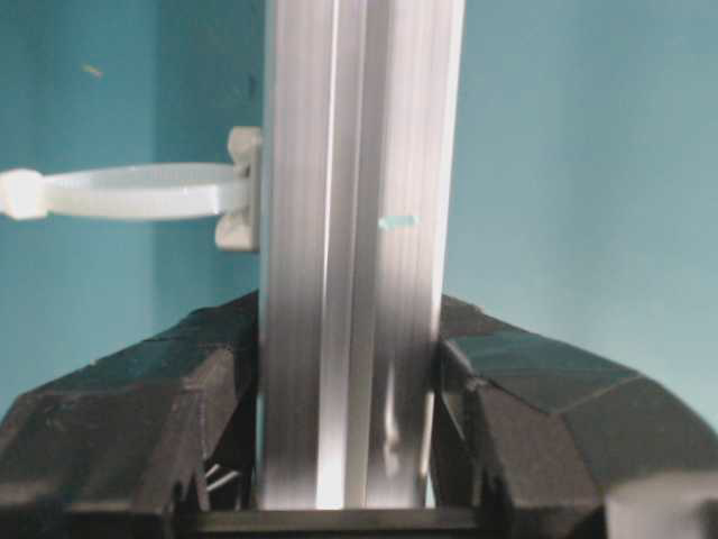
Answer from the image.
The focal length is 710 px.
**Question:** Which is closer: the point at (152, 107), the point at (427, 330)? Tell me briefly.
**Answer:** Going with the point at (427, 330).

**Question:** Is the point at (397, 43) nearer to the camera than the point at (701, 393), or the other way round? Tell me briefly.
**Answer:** I'd say the point at (397, 43).

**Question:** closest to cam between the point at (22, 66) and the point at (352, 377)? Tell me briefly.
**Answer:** The point at (352, 377), it seems.

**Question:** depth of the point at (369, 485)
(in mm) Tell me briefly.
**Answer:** The depth is 119 mm.

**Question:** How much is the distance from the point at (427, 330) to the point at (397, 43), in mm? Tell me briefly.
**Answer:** That's roughly 45 mm.

